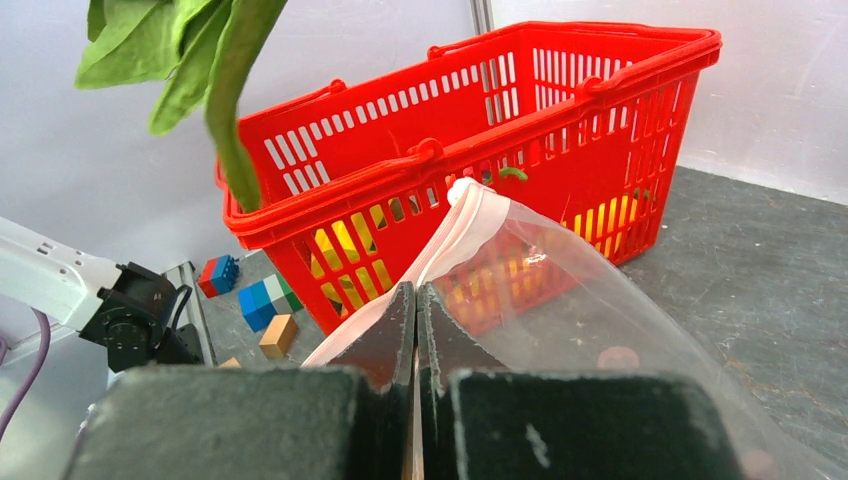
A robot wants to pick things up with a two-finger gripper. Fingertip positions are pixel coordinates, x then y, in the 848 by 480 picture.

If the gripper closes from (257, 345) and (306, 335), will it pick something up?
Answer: Yes

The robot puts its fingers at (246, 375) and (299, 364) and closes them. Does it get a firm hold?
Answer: No

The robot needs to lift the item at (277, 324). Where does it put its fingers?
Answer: [[254, 355], [295, 352]]

